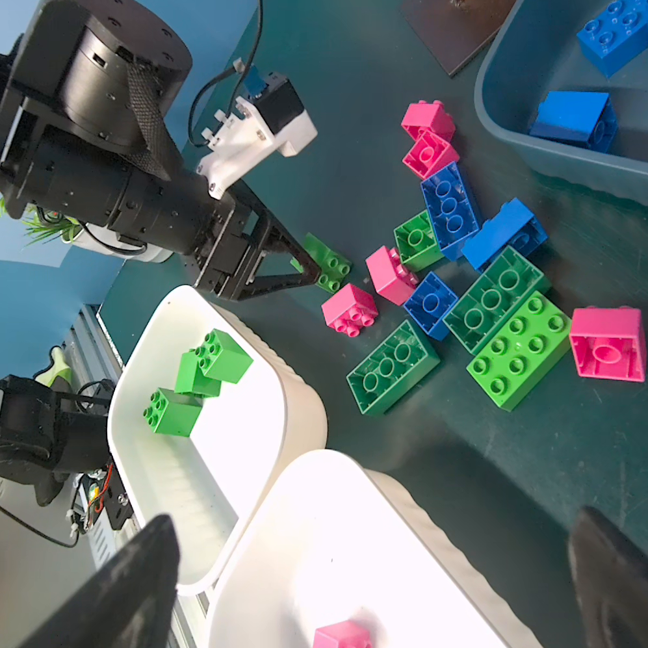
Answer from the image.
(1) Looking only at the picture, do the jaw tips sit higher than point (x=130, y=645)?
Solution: Yep
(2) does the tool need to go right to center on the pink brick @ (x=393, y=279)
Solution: Yep
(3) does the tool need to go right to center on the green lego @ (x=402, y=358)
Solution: Yep
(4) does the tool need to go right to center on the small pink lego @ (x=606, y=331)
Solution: Yep
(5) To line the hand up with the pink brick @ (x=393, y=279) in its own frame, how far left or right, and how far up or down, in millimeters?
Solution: 25 millimeters right; 54 millimeters down
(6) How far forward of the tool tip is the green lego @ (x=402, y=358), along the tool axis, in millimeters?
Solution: Approximately 197 millimeters
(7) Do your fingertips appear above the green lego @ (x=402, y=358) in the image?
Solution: Nope
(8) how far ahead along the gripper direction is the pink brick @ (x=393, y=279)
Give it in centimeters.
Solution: Approximately 22.8 centimeters
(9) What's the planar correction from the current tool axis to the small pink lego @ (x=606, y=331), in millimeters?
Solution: 126 millimeters right; 33 millimeters down
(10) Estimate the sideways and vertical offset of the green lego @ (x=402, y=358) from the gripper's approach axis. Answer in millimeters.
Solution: 31 millimeters right; 98 millimeters down
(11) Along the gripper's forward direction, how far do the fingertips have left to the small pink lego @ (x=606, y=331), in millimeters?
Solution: Approximately 126 millimeters
